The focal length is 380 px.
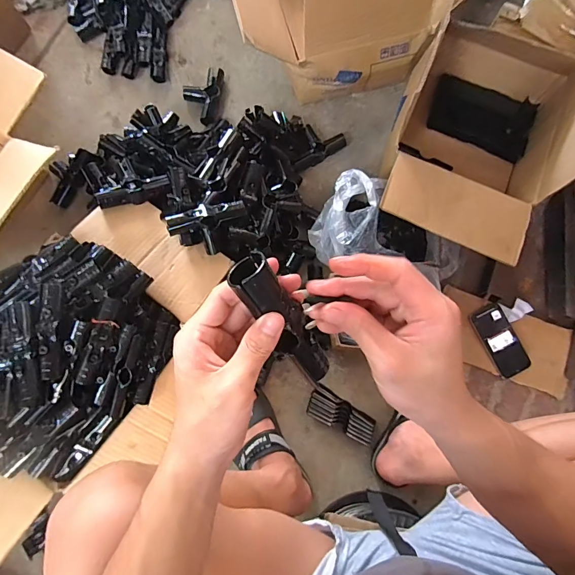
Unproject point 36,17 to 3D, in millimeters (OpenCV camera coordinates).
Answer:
(-615, -661, 939)

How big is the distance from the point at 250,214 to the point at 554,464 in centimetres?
55.1

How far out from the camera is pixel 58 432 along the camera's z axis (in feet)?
1.797

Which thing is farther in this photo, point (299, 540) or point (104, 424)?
point (104, 424)

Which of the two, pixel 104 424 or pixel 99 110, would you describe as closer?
pixel 104 424

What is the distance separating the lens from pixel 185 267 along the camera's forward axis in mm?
673

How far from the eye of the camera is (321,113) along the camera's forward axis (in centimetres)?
91.3

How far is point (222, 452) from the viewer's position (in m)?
0.269

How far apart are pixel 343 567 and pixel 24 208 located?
0.876m

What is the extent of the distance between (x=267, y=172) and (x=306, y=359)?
0.582 m

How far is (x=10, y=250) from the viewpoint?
809 mm

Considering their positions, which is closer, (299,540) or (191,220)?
(299,540)

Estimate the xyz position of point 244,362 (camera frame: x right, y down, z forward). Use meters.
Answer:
(-0.030, 0.051, 0.264)

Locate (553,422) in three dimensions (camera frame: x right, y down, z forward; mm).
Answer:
(352, 178, 508)

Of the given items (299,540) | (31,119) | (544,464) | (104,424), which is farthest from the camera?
(31,119)

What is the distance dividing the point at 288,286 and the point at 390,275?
79 mm

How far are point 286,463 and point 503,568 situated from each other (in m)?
0.318

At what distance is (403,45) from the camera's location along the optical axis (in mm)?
825

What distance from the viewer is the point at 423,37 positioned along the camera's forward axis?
825mm

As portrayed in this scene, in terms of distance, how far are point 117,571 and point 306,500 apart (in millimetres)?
439

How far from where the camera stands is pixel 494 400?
2.520 ft

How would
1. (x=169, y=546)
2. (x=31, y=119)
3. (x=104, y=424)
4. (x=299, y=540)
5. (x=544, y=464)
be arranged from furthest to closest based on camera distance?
(x=31, y=119) → (x=104, y=424) → (x=299, y=540) → (x=544, y=464) → (x=169, y=546)

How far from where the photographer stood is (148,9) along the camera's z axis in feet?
2.945
